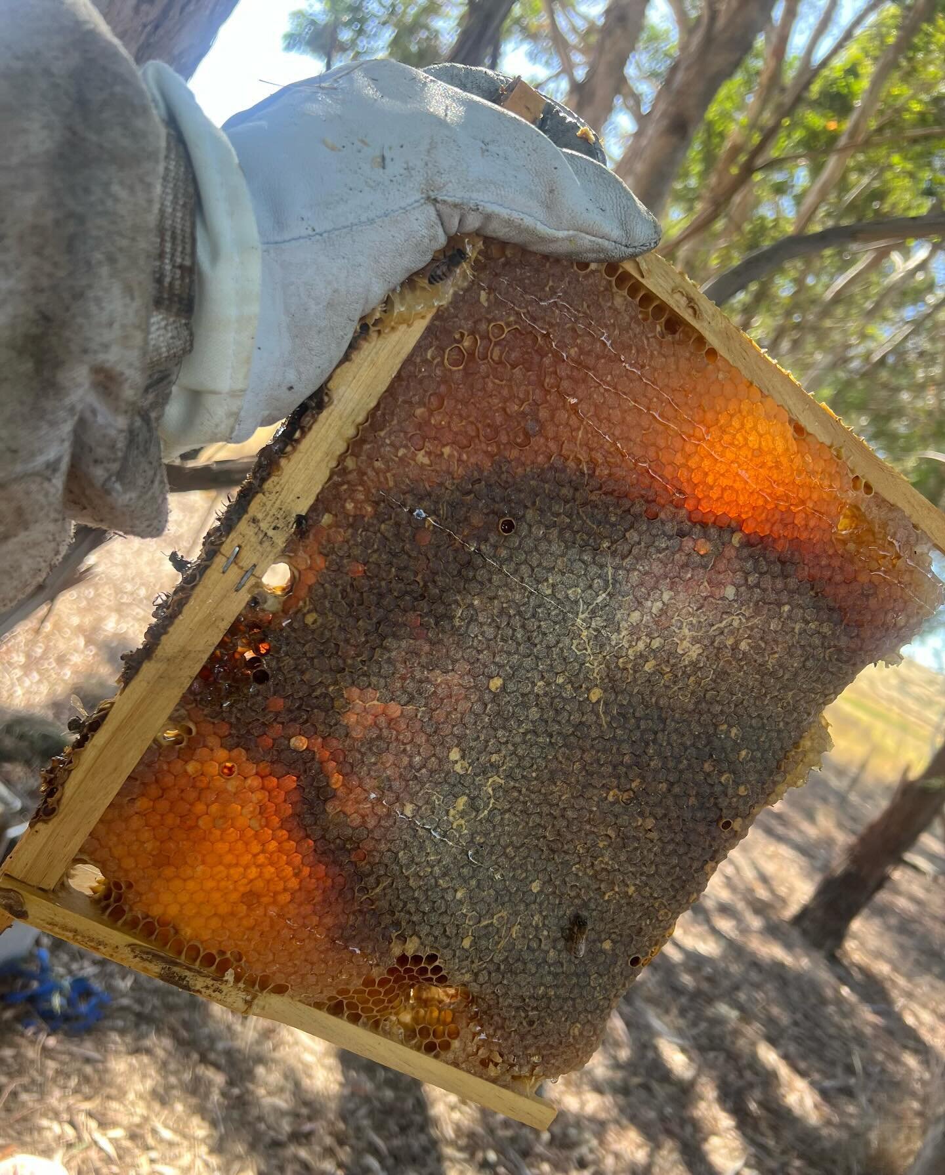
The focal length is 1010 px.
[INFO] the white fabric cuff depth from viewpoint (cm): 31.3
